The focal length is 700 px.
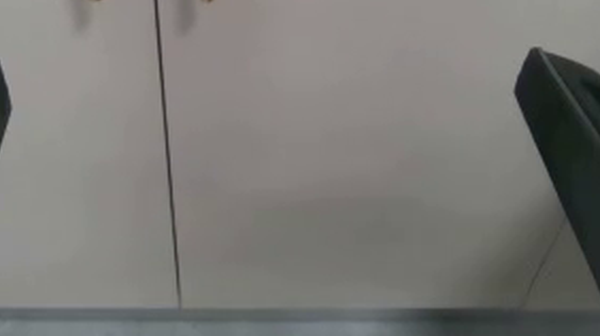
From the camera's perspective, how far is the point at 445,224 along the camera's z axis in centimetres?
65.6

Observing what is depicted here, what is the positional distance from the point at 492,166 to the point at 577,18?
0.492ft

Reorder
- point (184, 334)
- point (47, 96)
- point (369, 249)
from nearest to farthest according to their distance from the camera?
1. point (47, 96)
2. point (369, 249)
3. point (184, 334)

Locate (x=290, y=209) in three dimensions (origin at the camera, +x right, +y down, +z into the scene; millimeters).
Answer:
(-10, 36, 624)

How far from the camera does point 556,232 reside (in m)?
0.679

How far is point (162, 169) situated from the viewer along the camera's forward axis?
1.897 feet

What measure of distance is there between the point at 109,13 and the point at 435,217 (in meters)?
0.346

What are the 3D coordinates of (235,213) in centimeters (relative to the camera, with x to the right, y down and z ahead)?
(-5.9, 4.0, 62.3)

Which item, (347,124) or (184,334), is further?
(184,334)

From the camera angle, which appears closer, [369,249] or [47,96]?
[47,96]

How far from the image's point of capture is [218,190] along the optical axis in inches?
23.59

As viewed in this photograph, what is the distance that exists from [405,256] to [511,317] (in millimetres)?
279

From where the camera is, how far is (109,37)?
0.480 m

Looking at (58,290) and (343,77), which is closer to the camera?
(343,77)

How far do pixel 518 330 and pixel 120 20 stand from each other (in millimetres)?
649

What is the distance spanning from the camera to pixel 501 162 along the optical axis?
602mm

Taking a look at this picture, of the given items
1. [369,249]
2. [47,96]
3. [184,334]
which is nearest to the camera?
[47,96]

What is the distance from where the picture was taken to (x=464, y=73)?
531 millimetres

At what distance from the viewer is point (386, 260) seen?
2.254ft

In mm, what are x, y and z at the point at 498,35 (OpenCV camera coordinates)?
(141, -96, 507)

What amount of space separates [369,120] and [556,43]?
146mm

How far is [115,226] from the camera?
24.64 inches

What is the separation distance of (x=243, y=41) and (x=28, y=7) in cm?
15.4
